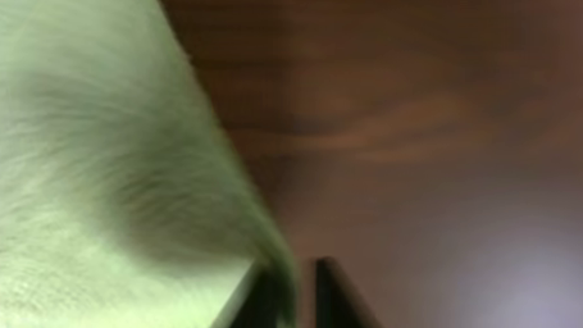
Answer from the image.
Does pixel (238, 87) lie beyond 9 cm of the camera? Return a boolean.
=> true
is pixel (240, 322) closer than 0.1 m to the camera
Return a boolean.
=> true
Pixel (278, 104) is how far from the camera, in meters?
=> 0.210 m
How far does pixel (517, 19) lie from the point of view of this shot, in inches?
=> 9.6 in
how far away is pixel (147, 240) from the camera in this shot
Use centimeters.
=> 19.9 cm
